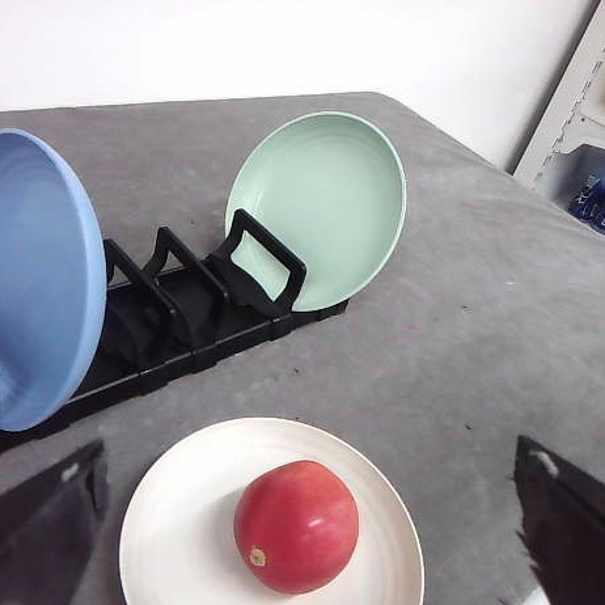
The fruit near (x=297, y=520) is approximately 3.0 in in width.
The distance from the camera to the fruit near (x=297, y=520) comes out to 14.0 in.
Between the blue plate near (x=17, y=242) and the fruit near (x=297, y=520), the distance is 11.2 in.
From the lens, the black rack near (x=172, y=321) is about 18.2 in away.
